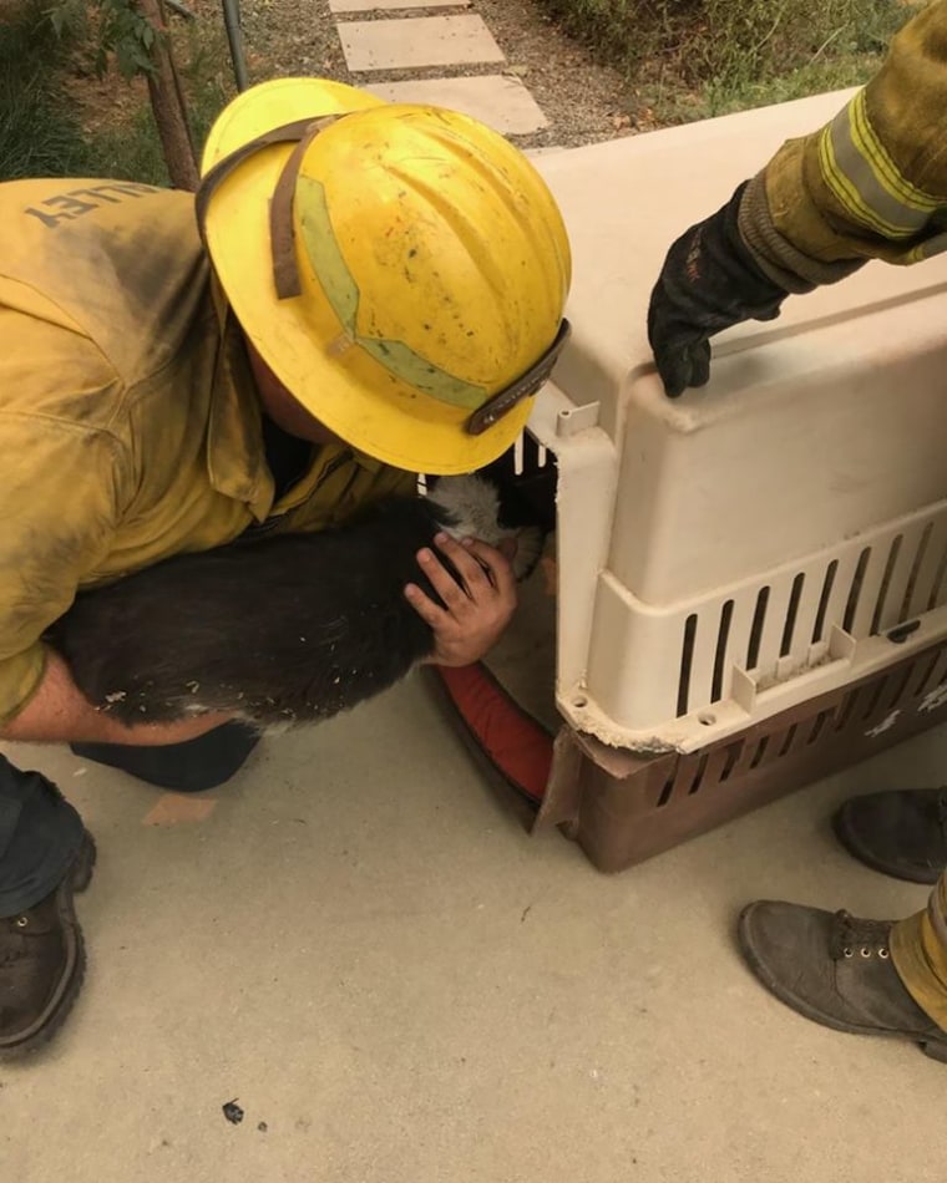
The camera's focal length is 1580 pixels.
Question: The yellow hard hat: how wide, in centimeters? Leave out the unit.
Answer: 26

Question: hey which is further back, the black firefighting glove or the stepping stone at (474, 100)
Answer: stepping stone

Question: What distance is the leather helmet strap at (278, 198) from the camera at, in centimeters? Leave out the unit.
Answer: 127

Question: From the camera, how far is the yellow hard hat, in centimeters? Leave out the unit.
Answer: 124

